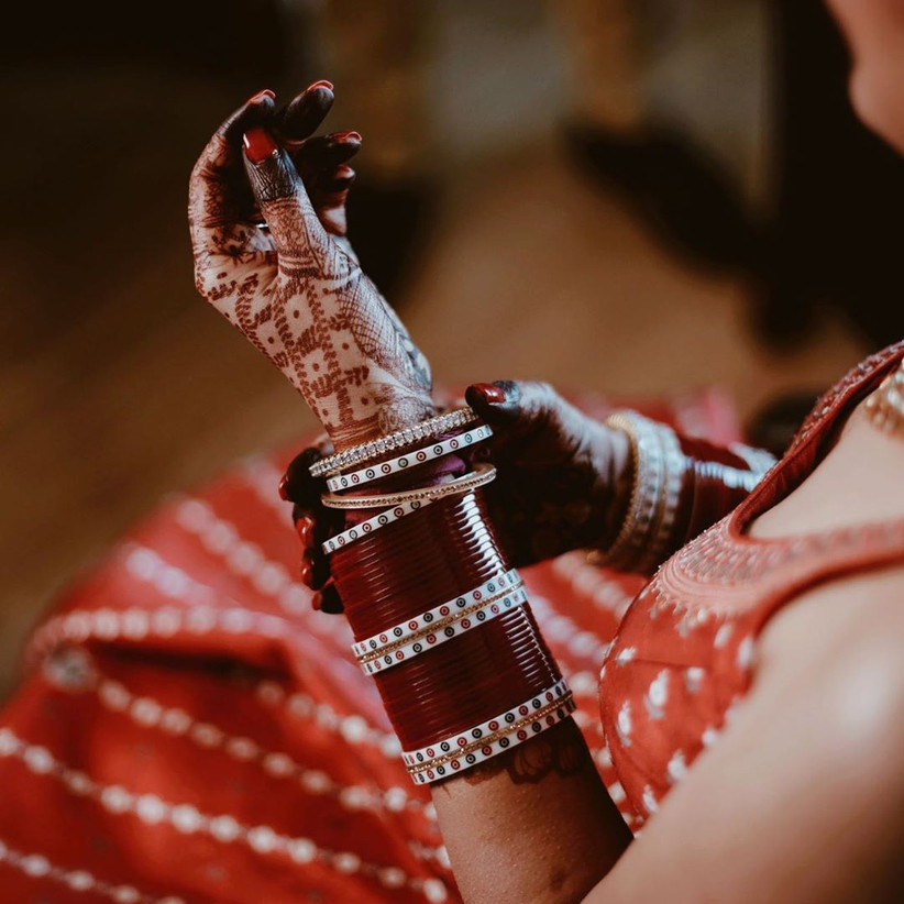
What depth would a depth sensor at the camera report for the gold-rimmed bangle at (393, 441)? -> 632mm
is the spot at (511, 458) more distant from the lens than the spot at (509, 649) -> yep
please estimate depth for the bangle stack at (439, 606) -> 619mm
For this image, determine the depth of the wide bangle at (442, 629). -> 618mm
